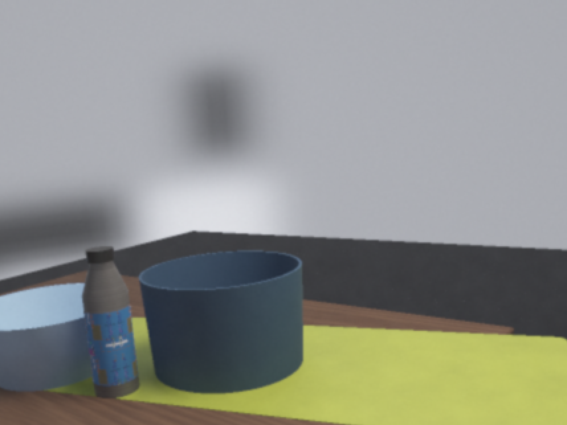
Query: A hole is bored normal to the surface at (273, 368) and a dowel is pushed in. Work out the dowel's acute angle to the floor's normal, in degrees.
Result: approx. 87°
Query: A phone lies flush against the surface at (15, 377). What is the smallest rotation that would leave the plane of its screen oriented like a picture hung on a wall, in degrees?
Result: approx. 20°
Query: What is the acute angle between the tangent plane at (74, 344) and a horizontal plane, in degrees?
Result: approx. 72°
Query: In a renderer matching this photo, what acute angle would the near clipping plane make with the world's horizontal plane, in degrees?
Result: approx. 82°
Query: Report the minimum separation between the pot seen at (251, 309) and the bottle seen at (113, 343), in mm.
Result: approx. 16mm
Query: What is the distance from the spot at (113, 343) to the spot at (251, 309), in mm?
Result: approx. 152mm
